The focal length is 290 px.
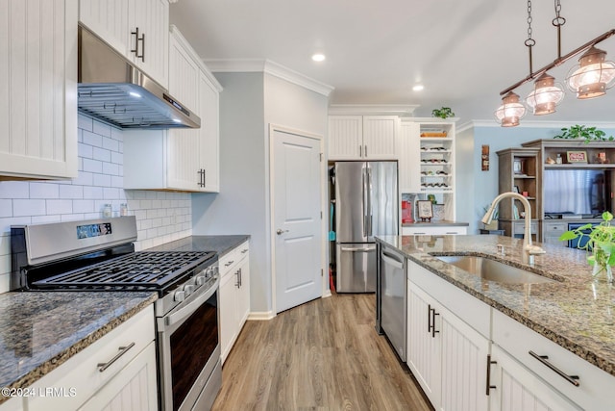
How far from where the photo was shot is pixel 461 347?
4.18ft

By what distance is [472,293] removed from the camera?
1.15m

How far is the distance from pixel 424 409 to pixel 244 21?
2960mm

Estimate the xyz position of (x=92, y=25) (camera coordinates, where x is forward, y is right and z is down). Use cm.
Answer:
(121, -91, -76)

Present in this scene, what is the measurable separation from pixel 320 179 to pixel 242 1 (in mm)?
1952

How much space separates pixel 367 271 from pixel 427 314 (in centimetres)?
214

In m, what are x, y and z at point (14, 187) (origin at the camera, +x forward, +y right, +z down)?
(1.22, -1.24, -0.08)

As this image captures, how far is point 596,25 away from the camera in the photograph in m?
2.34

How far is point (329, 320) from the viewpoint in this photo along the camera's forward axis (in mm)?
2928

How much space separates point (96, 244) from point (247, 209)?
4.90ft

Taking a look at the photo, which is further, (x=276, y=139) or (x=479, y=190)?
(x=479, y=190)

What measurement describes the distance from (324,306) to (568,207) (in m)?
4.93

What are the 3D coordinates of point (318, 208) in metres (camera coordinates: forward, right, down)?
(3.47, 0.13, 0.03)

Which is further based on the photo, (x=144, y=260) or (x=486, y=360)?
(x=144, y=260)

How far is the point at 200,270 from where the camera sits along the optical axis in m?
1.57

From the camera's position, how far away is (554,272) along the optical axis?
4.40ft

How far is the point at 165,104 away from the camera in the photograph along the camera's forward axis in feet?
4.93

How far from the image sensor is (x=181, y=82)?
2.08 m

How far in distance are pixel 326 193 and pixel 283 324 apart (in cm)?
159

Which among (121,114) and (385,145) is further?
(385,145)

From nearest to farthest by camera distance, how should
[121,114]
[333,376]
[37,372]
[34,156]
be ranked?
1. [37,372]
2. [34,156]
3. [121,114]
4. [333,376]

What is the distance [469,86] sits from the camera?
363cm

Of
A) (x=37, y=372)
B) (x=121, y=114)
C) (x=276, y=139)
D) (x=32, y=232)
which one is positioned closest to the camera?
(x=37, y=372)
